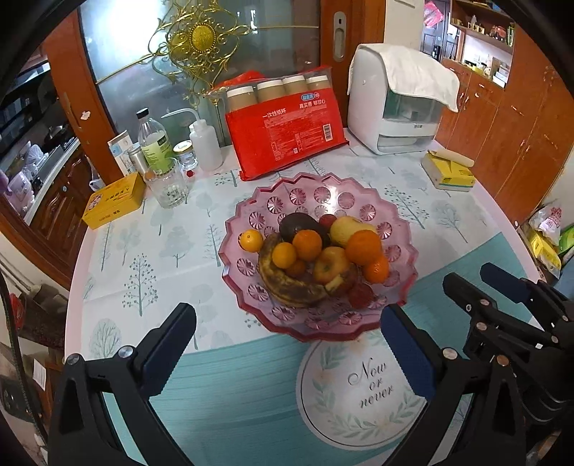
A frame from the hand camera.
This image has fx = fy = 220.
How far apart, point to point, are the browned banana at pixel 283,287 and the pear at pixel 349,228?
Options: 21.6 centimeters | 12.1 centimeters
12.1 centimeters
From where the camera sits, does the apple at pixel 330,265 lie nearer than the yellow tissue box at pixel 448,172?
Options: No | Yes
Yes
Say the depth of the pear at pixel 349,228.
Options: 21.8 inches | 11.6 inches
11.6 inches
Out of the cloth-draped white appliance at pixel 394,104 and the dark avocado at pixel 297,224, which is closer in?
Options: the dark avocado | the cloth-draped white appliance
the dark avocado
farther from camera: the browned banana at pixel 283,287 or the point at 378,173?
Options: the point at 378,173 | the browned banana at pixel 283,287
the point at 378,173
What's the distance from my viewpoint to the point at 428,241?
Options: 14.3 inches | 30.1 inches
14.3 inches
